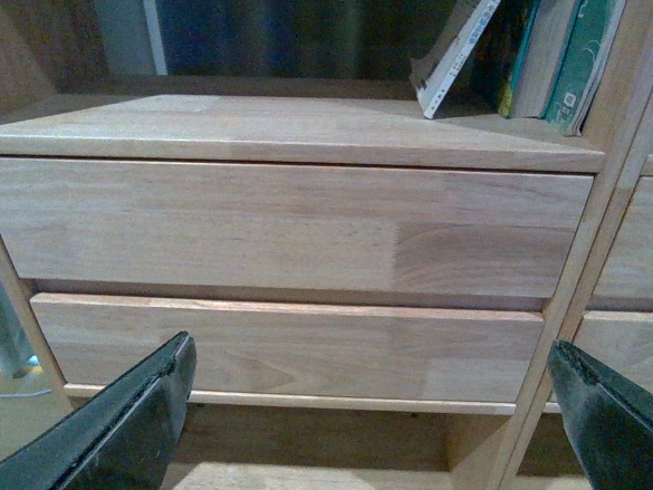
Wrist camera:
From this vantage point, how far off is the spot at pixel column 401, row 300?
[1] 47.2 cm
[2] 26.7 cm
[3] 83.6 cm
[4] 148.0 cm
1
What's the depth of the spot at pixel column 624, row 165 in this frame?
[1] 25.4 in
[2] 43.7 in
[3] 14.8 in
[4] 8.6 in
3
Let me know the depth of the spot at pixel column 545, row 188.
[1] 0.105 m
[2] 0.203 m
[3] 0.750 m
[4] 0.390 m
4
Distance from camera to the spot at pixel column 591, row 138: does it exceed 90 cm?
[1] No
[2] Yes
1
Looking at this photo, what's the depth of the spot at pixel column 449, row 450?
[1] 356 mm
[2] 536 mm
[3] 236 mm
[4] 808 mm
4
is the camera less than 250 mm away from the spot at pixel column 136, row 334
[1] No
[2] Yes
1
